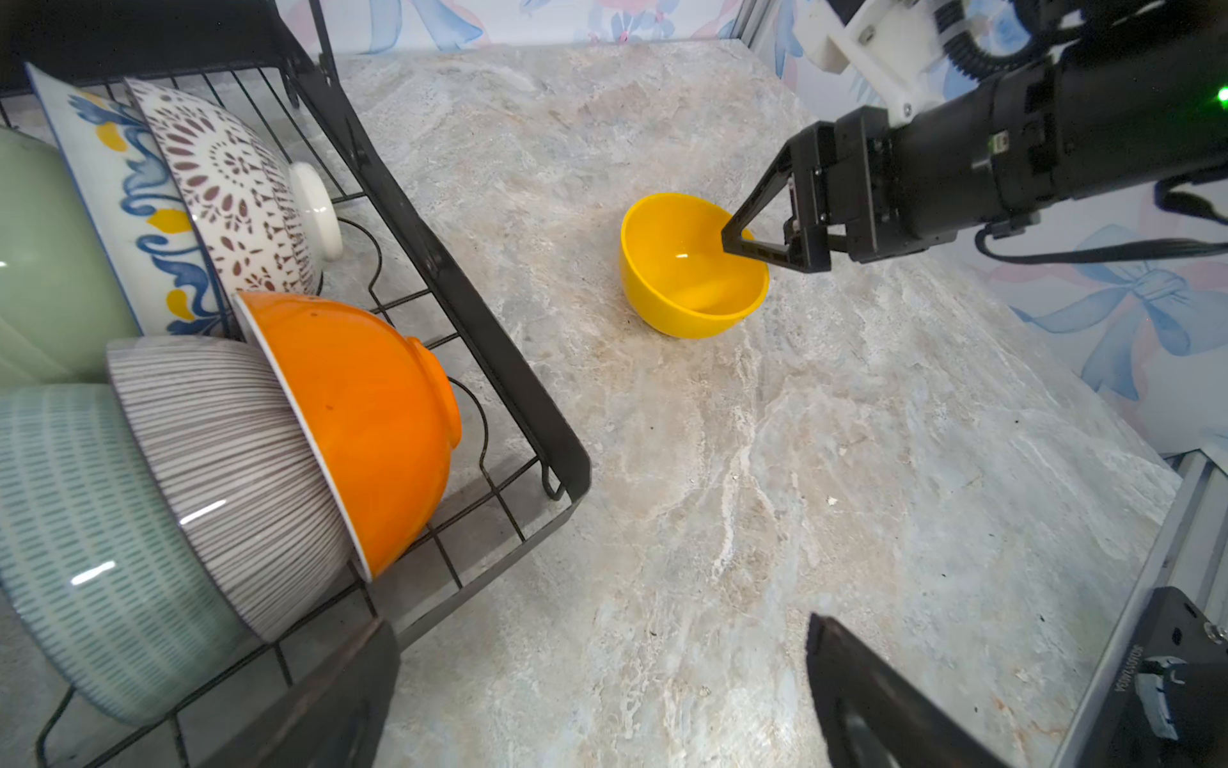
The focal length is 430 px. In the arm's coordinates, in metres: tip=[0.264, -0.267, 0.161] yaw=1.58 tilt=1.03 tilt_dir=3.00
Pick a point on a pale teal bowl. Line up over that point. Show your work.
Pale teal bowl: pixel (134, 625)
Going straight down, the gripper lands at: (539, 653)
Offset right in the picture ~ -0.117 m
Offset up in the picture ~ 0.004 m
Picture right, in the arm's axes = (cos(yaw), sin(yaw)) = (cos(1.58), sin(1.58)) = (-0.009, 1.000)
Picture up, in the arm's axes = (-sin(yaw), cos(yaw)) = (-1.000, -0.009)
Move = offset right * picture right + offset up * picture up = -0.117 * (-0.009, 1.000) + 0.004 * (-1.000, -0.009) = (-0.003, -0.117) m
Target = tip + move = (0.264, -0.267) + (-0.003, -0.117) = (0.261, -0.384) m
Distance to move = sqrt((-0.003)**2 + (-0.117)**2) = 0.117 m
Lined up before the move (within 0.02 m)? 0.117 >= 0.02, so no
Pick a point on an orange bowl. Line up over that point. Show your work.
Orange bowl: pixel (364, 382)
Going straight down, the gripper lands at: (539, 653)
Offset right in the picture ~ -0.075 m
Offset up in the picture ~ 0.071 m
Picture right, in the arm's axes = (cos(yaw), sin(yaw)) = (cos(1.58), sin(1.58)) = (-0.009, 1.000)
Picture up, in the arm's axes = (-sin(yaw), cos(yaw)) = (-1.000, -0.009)
Move = offset right * picture right + offset up * picture up = -0.075 * (-0.009, 1.000) + 0.071 * (-1.000, -0.009) = (-0.070, -0.076) m
Target = tip + move = (0.264, -0.267) + (-0.070, -0.076) = (0.194, -0.343) m
Distance to move = sqrt((-0.070)**2 + (-0.076)**2) = 0.103 m
Lined up before the move (within 0.02 m)? 0.103 >= 0.02, so no
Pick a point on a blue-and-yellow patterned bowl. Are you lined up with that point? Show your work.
Blue-and-yellow patterned bowl: pixel (117, 164)
Going straight down, the gripper lands at: (539, 653)
Offset right in the picture ~ -0.173 m
Offset up in the picture ~ 0.140 m
Picture right, in the arm's axes = (cos(yaw), sin(yaw)) = (cos(1.58), sin(1.58)) = (-0.009, 1.000)
Picture up, in the arm's axes = (-sin(yaw), cos(yaw)) = (-1.000, -0.009)
Move = offset right * picture right + offset up * picture up = -0.173 * (-0.009, 1.000) + 0.140 * (-1.000, -0.009) = (-0.138, -0.174) m
Target = tip + move = (0.264, -0.267) + (-0.138, -0.174) = (0.126, -0.441) m
Distance to move = sqrt((-0.138)**2 + (-0.174)**2) = 0.222 m
Lined up (within 0.02 m)? 0.222 >= 0.02, so no
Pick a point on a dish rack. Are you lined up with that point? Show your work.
Dish rack: pixel (236, 57)
Going straight down, the gripper lands at: (539, 653)
Offset right in the picture ~ -0.245 m
Offset up in the picture ~ 0.345 m
Picture right, in the arm's axes = (cos(yaw), sin(yaw)) = (cos(1.58), sin(1.58)) = (-0.009, 1.000)
Picture up, in the arm's axes = (-sin(yaw), cos(yaw)) = (-1.000, -0.009)
Move = offset right * picture right + offset up * picture up = -0.245 * (-0.009, 1.000) + 0.345 * (-1.000, -0.009) = (-0.343, -0.248) m
Target = tip + move = (0.264, -0.267) + (-0.343, -0.248) = (-0.079, -0.515) m
Distance to move = sqrt((-0.343)**2 + (-0.248)**2) = 0.423 m
Lined up (within 0.02 m)? 0.423 >= 0.02, so no
